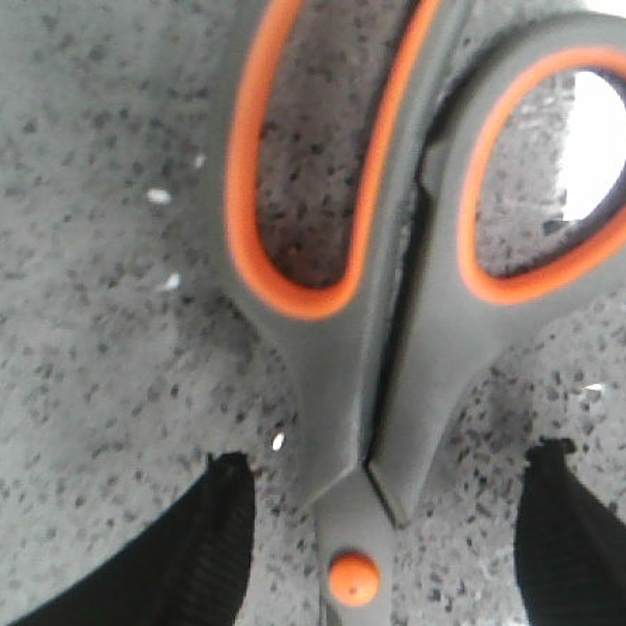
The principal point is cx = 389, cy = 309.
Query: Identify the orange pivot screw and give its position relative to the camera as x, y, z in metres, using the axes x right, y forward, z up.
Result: (-0.007, 0.139, -0.054)
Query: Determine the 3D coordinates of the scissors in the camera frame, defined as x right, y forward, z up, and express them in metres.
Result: (0.002, 0.126, -0.008)
